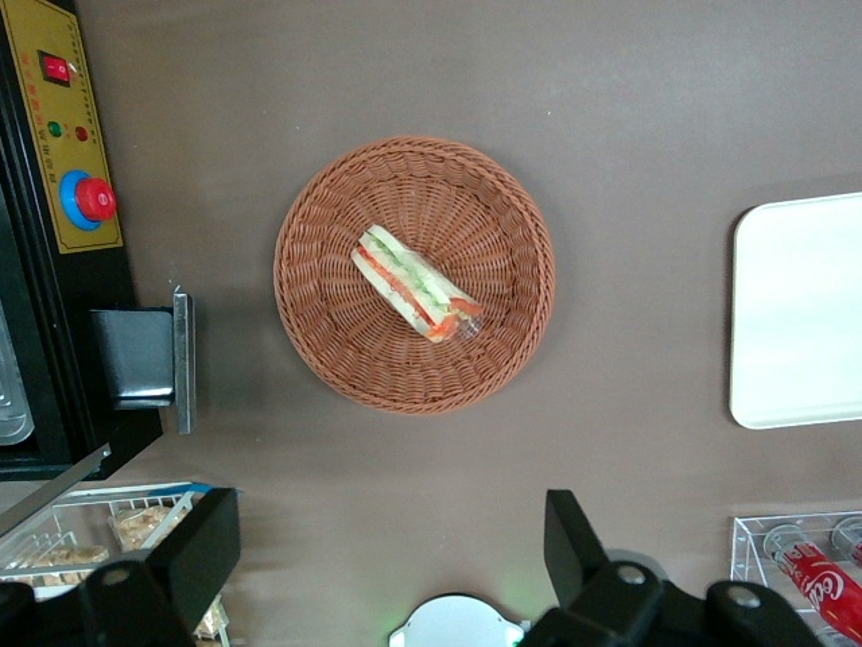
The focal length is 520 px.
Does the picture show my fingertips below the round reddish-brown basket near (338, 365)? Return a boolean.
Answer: true
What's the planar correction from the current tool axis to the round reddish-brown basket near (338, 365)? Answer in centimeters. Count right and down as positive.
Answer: -9.4, 5.8
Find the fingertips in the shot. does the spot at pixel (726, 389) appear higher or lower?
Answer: higher
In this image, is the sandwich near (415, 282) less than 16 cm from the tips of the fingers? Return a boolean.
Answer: false
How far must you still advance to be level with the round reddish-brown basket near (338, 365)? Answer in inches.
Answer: 16.7
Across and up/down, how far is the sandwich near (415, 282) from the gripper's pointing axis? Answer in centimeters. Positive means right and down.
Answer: -0.4, -4.1
